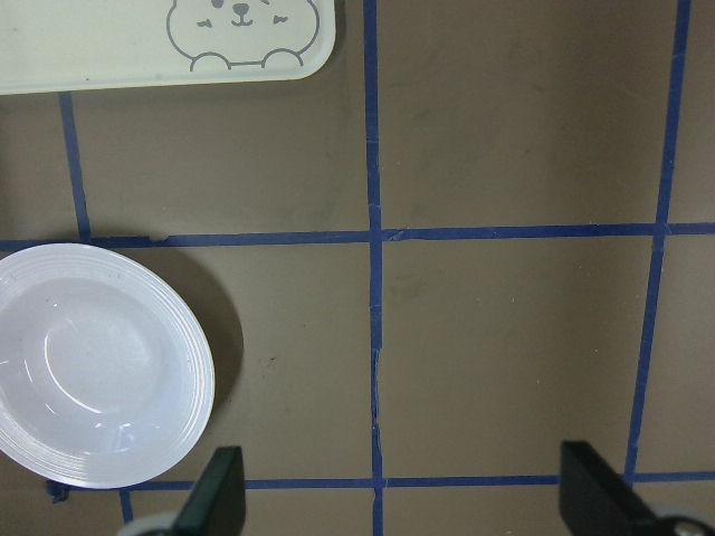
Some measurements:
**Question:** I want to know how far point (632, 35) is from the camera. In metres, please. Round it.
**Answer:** 0.39 m

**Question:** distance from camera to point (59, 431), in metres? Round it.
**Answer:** 0.46 m

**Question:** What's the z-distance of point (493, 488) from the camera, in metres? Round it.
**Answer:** 0.49 m

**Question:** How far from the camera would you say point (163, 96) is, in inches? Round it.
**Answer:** 16 in

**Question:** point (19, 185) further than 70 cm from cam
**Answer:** No

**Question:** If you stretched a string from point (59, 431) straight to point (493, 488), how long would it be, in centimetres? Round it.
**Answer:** 40 cm

